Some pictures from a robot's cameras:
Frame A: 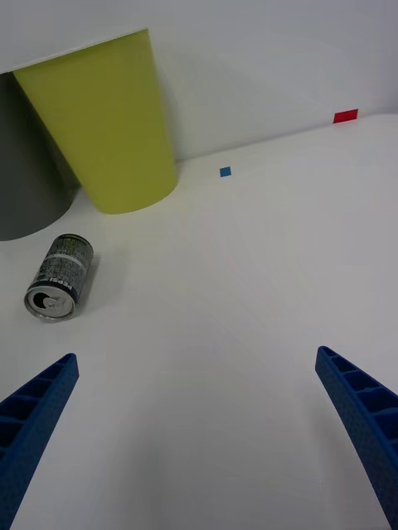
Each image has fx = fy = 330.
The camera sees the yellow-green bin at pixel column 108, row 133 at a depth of 44 centimeters.
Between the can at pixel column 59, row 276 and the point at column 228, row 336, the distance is 19 centimeters.
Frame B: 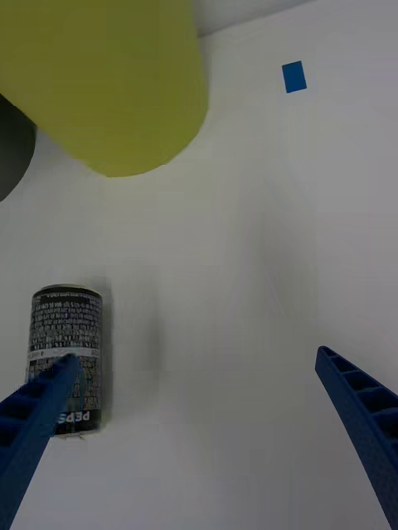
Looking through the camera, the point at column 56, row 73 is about 21 centimeters away.
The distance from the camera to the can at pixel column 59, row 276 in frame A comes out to 35 centimeters.
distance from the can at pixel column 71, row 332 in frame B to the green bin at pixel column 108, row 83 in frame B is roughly 17 centimeters
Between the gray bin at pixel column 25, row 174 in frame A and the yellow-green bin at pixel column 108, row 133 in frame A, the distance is 17 centimeters.
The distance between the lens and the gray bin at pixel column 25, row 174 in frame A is 51 centimeters.
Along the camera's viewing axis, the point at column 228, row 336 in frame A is 29 centimeters out.
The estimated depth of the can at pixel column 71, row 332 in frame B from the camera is 23 centimeters.
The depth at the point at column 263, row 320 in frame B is 24 centimeters.
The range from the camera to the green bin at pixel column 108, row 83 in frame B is 22 centimeters.
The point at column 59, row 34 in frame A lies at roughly 53 centimeters from the camera.
